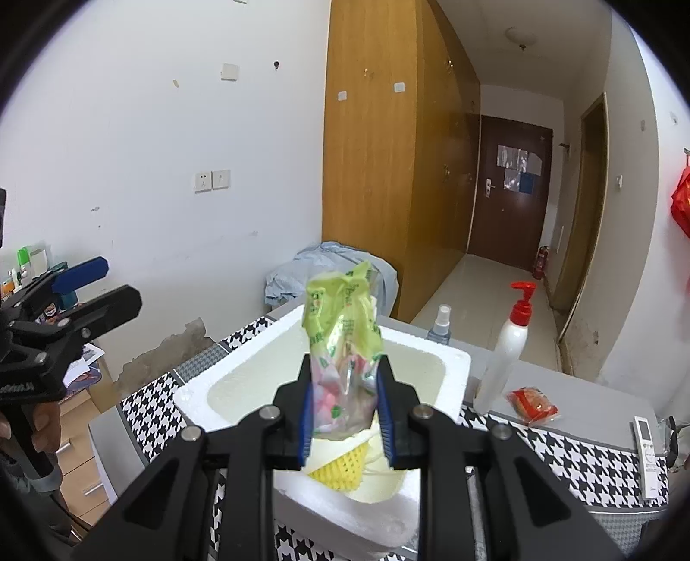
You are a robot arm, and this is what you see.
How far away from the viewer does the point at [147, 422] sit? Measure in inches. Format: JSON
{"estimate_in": 10.7}
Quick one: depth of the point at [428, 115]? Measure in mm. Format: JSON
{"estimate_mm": 1185}
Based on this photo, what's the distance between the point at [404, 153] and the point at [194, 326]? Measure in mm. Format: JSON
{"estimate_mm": 1343}
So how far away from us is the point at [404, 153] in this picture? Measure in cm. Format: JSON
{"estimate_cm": 119.4}
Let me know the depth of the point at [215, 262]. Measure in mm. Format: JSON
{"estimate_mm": 1111}
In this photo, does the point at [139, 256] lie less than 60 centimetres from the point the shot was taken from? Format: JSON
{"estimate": false}
